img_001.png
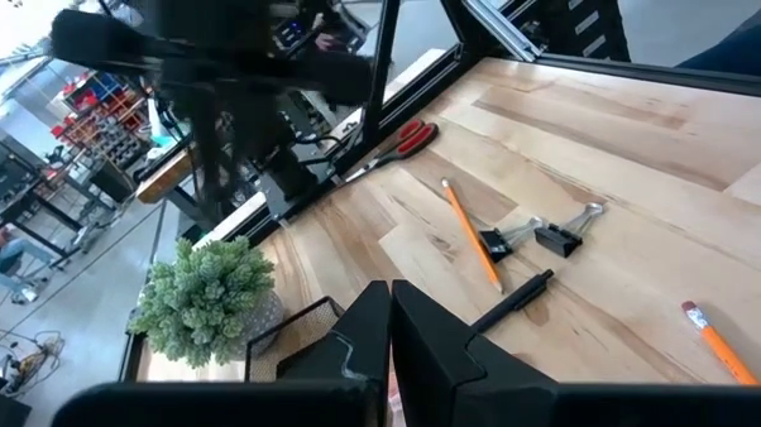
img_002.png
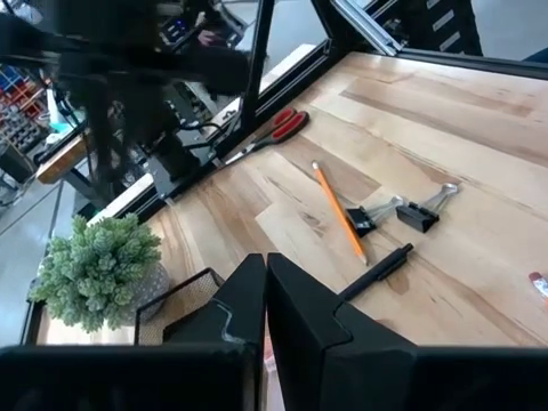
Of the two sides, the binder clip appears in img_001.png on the right.
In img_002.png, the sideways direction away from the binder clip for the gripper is left.
